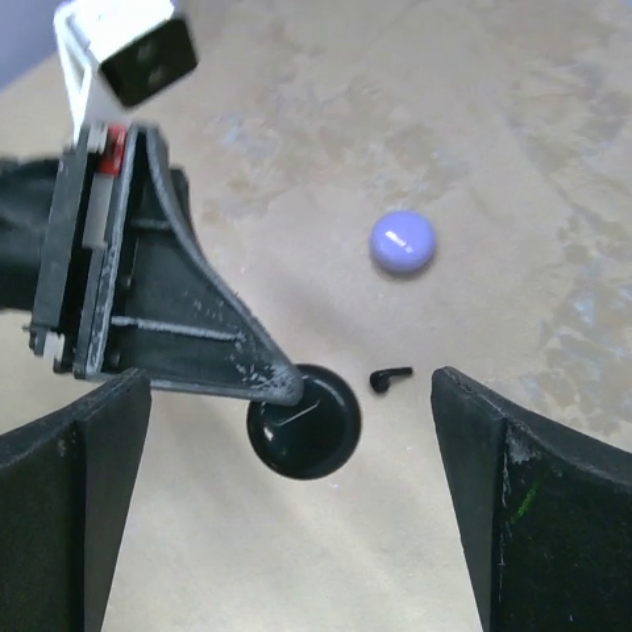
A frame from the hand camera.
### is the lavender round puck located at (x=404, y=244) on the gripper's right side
Yep.

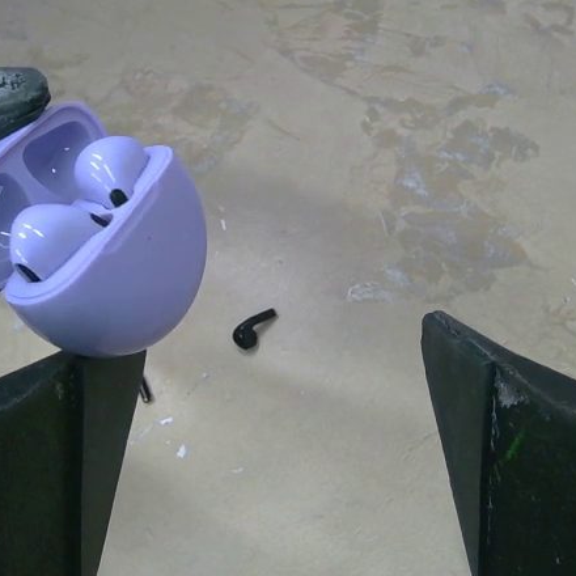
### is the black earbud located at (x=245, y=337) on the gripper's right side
Nope.

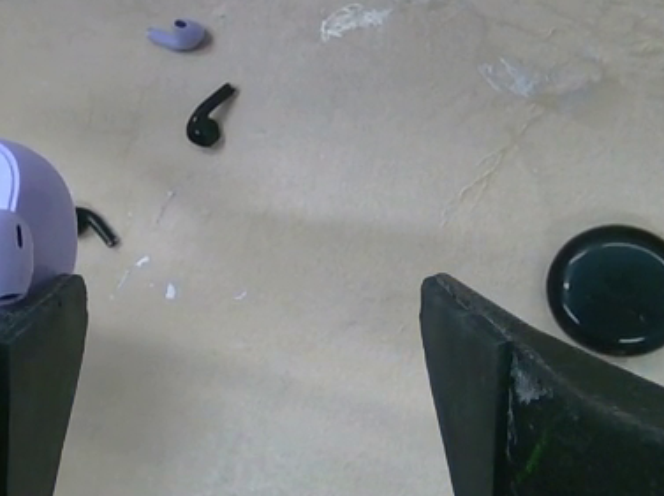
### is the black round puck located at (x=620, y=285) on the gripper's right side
Yep.

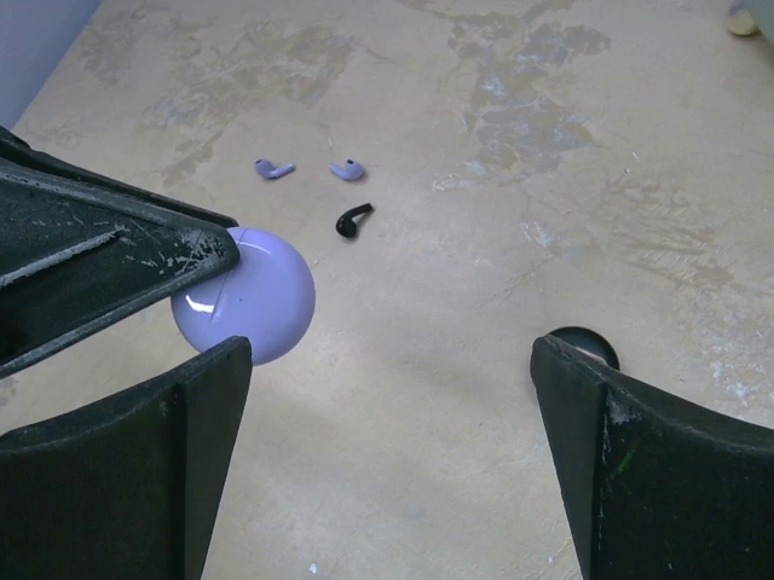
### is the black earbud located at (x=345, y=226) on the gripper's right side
Nope.

